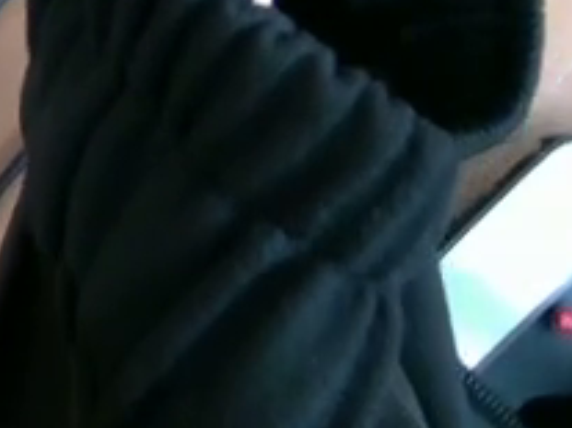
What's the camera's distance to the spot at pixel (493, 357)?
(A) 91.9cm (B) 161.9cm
(A) 91.9cm

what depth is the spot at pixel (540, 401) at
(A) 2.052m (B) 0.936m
(B) 0.936m

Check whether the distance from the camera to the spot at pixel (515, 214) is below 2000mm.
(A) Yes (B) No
(A) Yes

